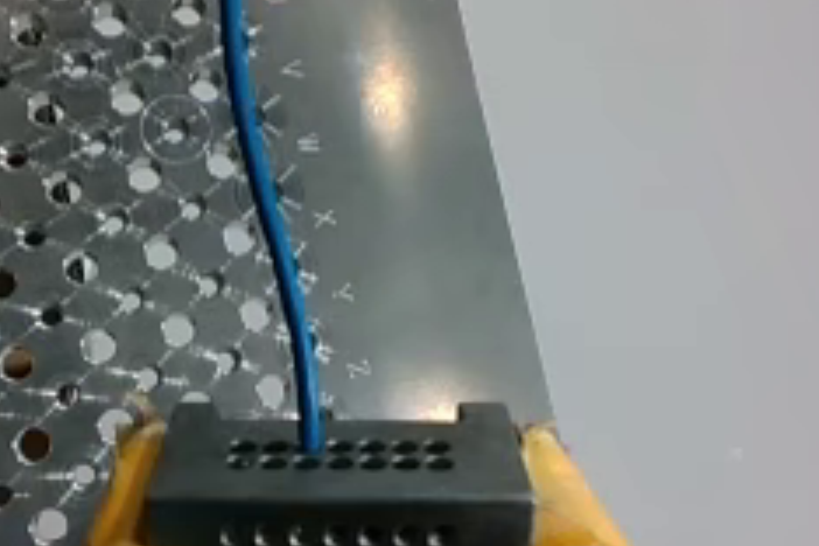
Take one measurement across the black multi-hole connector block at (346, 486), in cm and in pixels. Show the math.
Real size ≈ 3.9 cm
Edges: (152, 486), (526, 486)
Apparent size = 526 − 152 = 374 px
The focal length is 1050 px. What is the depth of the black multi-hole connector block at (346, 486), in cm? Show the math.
Depth = focal length × real size / apparent size = 1050 × 3.9 / 374 = 10.9 cm
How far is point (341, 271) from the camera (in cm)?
27.2
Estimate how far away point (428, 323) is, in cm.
27.5
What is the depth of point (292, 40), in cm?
27.5
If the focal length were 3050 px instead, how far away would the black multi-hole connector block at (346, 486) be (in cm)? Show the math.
Depth = focal length × real size / apparent size = 3050 × 3.9 / 374 = 31.8 cm
